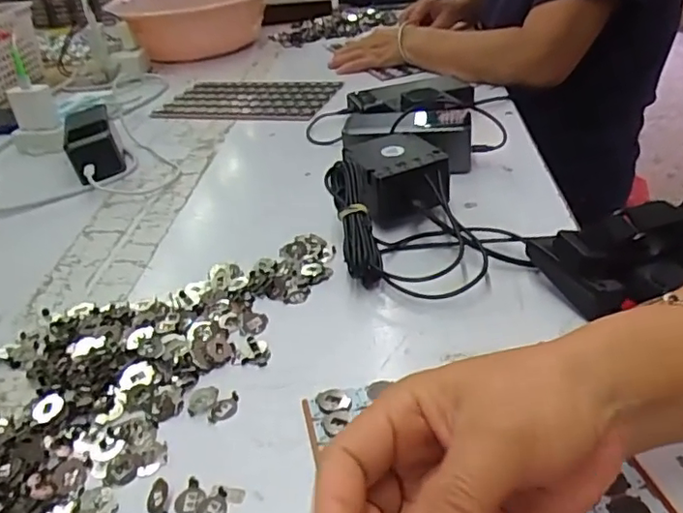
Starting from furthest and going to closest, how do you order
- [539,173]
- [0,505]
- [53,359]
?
1. [539,173]
2. [53,359]
3. [0,505]

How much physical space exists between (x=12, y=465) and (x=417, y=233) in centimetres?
33.7

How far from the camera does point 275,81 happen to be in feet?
3.040

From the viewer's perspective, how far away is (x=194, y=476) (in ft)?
1.024

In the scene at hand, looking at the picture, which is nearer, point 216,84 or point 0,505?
point 0,505

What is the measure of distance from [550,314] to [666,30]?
59.9cm

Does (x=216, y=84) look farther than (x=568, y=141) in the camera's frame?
Yes

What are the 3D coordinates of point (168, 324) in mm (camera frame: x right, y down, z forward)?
(-123, 48, 408)

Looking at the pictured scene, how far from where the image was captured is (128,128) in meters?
0.790

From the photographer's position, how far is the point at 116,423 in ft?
1.147

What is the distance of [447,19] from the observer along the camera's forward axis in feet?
3.259

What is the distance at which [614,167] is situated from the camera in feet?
3.174

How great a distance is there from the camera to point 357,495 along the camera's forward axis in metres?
0.191

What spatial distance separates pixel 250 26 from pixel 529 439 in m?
1.178

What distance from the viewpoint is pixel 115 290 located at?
1.554ft

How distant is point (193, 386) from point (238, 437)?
5.2 cm

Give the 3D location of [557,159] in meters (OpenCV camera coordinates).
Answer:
(0.340, -0.153, 0.905)

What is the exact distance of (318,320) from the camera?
1.359 feet

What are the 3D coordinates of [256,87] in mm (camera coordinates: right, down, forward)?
(-136, -271, 921)

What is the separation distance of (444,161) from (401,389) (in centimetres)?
29.8

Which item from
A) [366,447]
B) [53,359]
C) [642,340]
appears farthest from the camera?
[53,359]

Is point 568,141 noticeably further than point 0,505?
Yes

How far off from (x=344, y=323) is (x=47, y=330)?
8.86 inches
